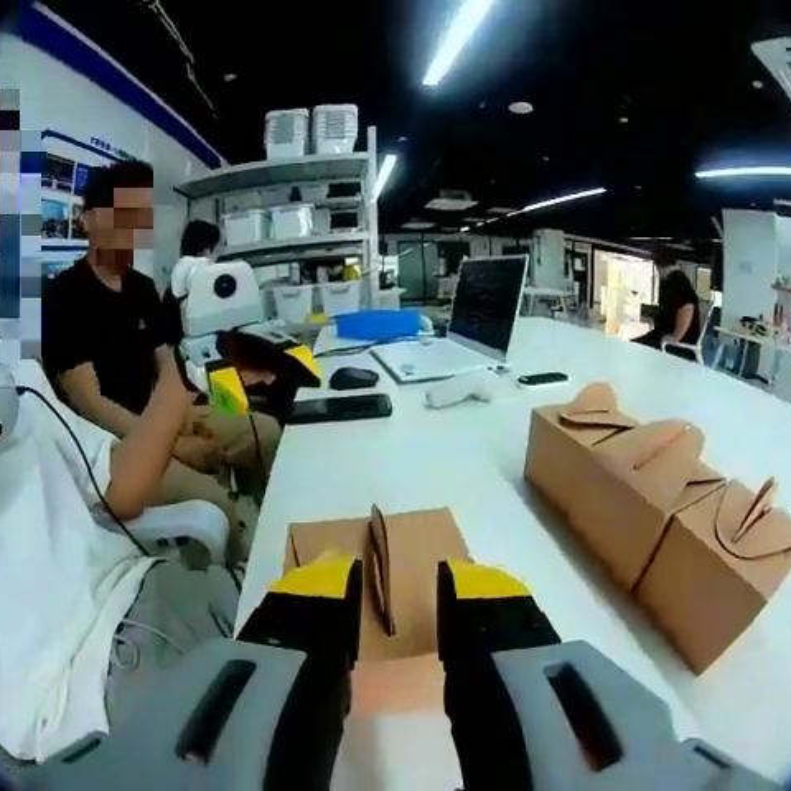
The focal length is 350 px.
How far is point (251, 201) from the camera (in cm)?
312.6
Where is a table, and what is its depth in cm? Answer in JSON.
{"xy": [409, 462], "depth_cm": 41.1}
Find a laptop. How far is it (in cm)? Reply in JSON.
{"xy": [468, 318], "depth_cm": 91.3}
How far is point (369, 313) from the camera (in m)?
1.23
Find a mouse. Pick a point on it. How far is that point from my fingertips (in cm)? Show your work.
Where the fingertips would meet: at (427, 540), depth: about 12.8 cm
Mouse: at (356, 378), depth: about 68.2 cm
Ahead = object depth - fingertip depth = 68.2 - 12.8 = 55.4 cm
Right of the fingertips: about -9.4 cm
Down from the fingertips: about -9.6 cm
Straight-line distance = sqrt(ahead^2 + right^2 + down^2) = sqrt(55.4^2 + (-9.4)^2 + (-9.6)^2) = 57.0 cm
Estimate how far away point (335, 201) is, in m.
3.14
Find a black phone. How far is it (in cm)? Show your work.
Location: (340, 406)
Opposite edges: (291, 412), (392, 404)
Apparent size = sqrt((392 - 291)^2 + (412 - 404)^2) = 101 px
Actual size: about 16.6 cm
Depth = focal length * actual size / apparent size = 350 * 16.6 / 101 = 57.5 cm
